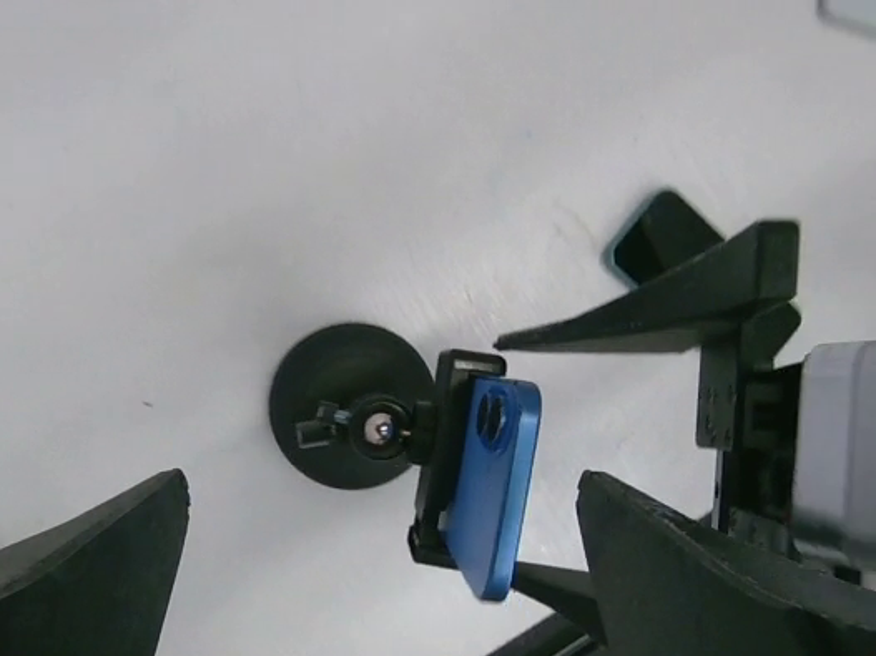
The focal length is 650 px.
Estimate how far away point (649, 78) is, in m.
0.46
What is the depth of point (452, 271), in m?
0.45
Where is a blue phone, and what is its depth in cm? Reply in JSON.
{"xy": [482, 523], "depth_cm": 21.6}
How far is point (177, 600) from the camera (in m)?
0.44
